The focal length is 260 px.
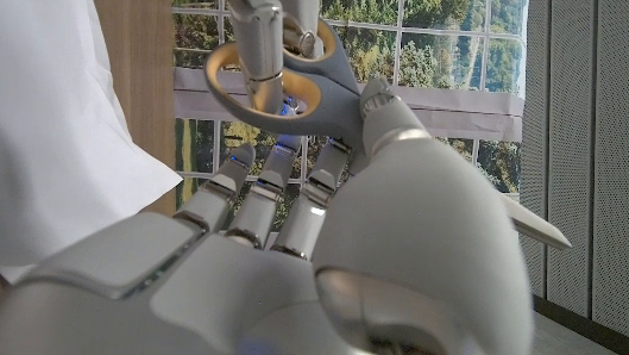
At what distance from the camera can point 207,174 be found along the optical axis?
0.610m

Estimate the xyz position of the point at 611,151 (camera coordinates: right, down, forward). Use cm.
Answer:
(118.1, -9.3, 101.3)

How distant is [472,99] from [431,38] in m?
0.157

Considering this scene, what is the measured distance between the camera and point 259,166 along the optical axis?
0.619m

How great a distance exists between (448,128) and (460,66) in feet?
0.422

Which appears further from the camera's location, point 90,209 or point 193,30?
point 193,30

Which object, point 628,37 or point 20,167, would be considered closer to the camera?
point 20,167

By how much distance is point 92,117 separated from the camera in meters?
0.321

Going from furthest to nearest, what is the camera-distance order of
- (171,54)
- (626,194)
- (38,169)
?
(626,194) → (171,54) → (38,169)

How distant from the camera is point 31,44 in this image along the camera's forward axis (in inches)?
10.17

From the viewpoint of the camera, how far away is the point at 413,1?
0.597 metres

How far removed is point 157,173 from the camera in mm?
351

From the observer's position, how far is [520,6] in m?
0.591

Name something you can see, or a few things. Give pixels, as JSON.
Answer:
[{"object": "scissors", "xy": [288, 78]}]

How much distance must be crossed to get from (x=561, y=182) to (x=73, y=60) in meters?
1.674

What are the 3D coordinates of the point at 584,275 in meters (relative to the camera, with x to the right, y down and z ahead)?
(1.164, 0.392, 1.085)

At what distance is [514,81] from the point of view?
1.935 ft

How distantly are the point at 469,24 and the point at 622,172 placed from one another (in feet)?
3.191
